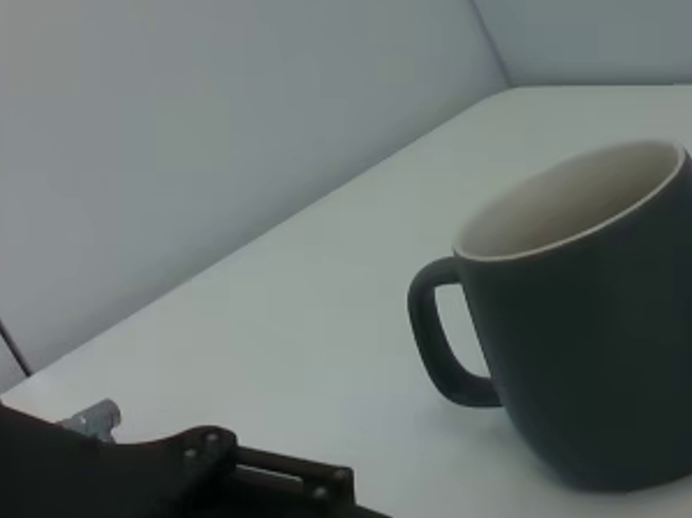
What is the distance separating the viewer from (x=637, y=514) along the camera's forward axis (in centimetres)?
43.2

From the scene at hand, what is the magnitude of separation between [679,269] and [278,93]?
1.634 feet

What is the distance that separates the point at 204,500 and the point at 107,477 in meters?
0.027

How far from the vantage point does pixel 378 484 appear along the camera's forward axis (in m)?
0.526

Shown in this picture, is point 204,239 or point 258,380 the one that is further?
point 204,239

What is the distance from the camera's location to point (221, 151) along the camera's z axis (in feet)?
2.886

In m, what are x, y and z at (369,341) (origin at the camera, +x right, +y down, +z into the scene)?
(0.011, 0.039, 0.659)

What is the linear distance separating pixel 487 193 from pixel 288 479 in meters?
0.397

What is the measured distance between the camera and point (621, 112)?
79.4 cm

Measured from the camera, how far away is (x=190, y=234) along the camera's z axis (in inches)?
34.65

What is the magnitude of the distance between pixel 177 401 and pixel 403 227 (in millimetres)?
168

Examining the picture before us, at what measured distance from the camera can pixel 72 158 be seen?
0.842 meters

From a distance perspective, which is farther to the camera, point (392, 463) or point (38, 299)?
point (38, 299)

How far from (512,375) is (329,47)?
1.585 ft

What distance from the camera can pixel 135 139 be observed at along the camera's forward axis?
2.807 feet

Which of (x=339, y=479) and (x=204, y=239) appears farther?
(x=204, y=239)

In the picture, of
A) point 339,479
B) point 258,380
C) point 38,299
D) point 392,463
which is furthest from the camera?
point 38,299

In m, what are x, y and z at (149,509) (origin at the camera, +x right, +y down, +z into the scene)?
(-0.051, 0.066, 0.371)

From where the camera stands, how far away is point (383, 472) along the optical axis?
53.2 cm

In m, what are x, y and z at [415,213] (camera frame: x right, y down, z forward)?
(0.040, -0.026, 0.801)

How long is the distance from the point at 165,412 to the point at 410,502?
22.3 centimetres

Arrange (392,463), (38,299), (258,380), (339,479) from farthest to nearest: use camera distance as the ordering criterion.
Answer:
(38,299)
(258,380)
(392,463)
(339,479)

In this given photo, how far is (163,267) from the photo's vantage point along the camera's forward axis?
877 millimetres
